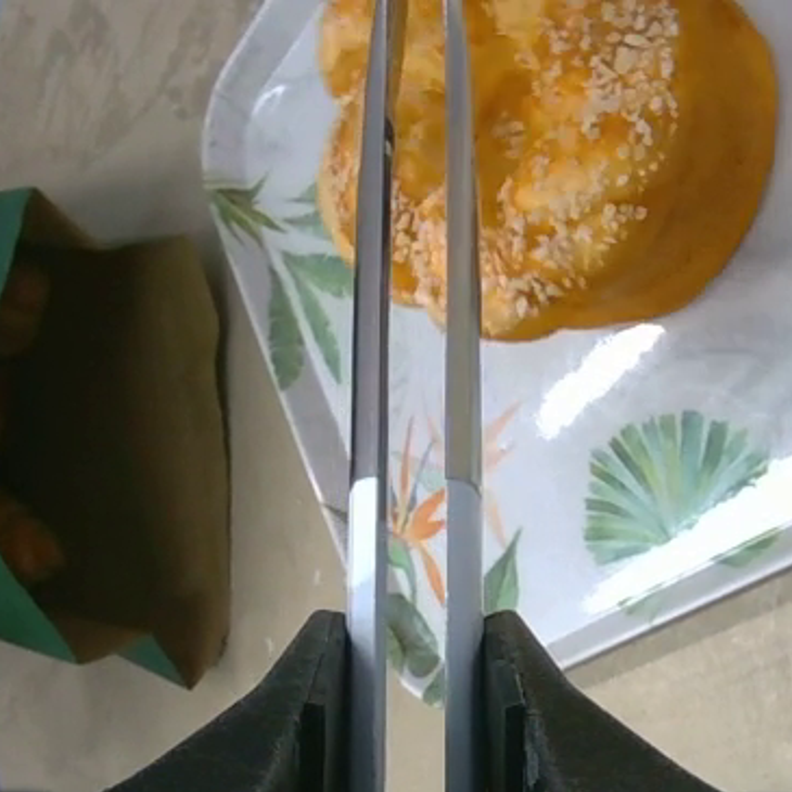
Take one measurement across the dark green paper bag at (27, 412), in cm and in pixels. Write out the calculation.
Physical size ≈ 21.6 cm
Edges: (27, 189), (27, 647)
Size in the image = 647 - 189 = 458 px
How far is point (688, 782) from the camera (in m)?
0.08
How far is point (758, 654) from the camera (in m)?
0.29
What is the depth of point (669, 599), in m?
0.31
